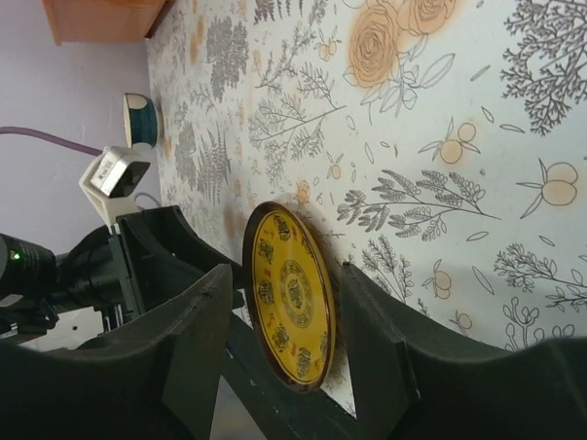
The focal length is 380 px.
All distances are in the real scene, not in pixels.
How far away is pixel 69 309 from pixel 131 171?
0.145 m

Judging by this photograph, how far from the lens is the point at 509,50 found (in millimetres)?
141

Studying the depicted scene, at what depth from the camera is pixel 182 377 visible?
81mm

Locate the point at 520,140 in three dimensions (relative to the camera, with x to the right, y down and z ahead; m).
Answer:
(0.084, -0.029, 0.141)

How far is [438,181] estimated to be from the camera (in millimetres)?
176

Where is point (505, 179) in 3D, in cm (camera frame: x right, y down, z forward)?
(8.2, -1.6, 14.8)

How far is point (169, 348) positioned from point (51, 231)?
34.17 inches

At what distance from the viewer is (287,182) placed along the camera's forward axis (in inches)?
12.11

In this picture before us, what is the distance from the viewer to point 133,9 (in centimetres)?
55.4

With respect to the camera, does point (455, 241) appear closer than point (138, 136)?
Yes

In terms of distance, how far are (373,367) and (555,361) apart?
61mm

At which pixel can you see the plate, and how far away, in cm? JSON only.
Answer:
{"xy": [289, 300], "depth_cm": 32.0}

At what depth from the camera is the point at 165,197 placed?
0.798m

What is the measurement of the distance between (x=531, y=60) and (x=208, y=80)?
1.271 ft

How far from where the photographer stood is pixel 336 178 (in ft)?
0.813

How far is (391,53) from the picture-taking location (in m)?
0.192

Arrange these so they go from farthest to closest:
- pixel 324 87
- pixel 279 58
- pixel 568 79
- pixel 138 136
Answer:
1. pixel 138 136
2. pixel 279 58
3. pixel 324 87
4. pixel 568 79

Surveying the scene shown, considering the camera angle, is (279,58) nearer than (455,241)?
No
